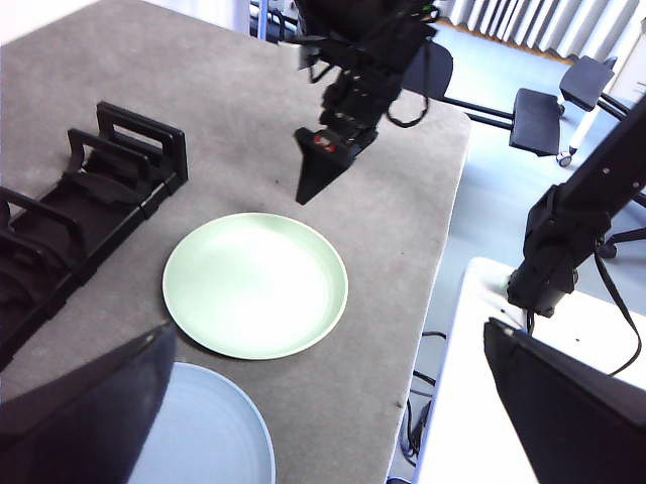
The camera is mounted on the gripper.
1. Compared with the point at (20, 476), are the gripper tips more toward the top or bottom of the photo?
top
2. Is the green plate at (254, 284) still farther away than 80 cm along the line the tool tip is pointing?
nope
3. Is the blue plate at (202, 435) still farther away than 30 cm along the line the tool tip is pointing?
nope
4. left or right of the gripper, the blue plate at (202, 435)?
left
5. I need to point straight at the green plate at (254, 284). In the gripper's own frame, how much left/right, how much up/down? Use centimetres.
left 8.7 cm and down 15.8 cm
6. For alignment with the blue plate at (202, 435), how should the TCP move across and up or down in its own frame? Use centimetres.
left 11.3 cm and down 23.0 cm
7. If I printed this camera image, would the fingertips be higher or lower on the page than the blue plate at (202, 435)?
higher
